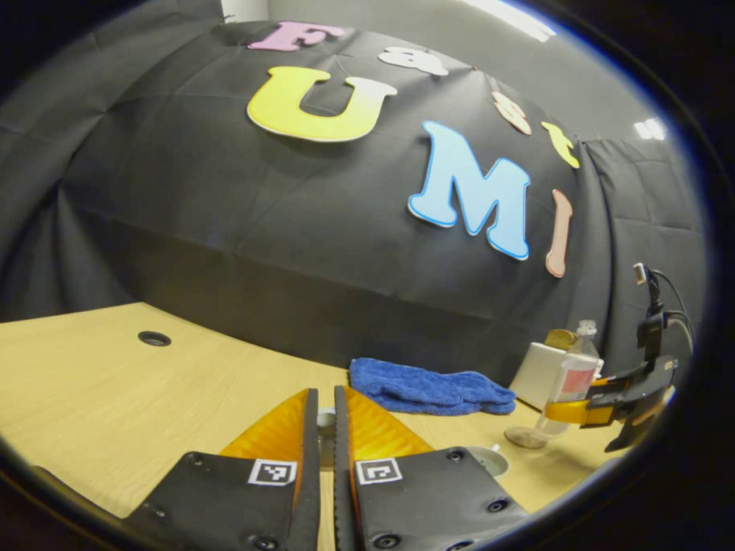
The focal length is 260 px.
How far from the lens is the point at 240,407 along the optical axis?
0.233 metres

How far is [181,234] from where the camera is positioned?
1.379ft

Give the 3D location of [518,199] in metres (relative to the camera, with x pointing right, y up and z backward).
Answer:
(0.440, 0.238, -0.618)

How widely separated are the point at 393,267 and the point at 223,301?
35.8 centimetres

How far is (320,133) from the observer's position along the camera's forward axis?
1.588 feet

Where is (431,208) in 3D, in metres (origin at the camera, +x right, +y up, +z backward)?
(0.148, 0.170, -0.553)

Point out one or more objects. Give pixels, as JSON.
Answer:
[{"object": "teapot lid", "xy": [327, 420]}, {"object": "wooden bench", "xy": [111, 384]}, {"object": "round coaster", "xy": [524, 438]}]

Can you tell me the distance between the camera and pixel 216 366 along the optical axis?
0.311m

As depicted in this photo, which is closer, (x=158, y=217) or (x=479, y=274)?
(x=158, y=217)

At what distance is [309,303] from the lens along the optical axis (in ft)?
1.632

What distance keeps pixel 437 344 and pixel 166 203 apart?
0.702m

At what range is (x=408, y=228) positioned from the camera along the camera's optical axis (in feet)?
1.775

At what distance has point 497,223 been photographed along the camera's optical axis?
0.597 m

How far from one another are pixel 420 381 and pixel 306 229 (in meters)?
0.403

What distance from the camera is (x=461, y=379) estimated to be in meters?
0.532

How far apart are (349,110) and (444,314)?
1.948 feet

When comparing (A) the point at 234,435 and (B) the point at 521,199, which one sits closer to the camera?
(A) the point at 234,435

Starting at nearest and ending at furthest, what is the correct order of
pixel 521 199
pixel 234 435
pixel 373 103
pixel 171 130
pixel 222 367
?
pixel 234 435 < pixel 222 367 < pixel 171 130 < pixel 373 103 < pixel 521 199
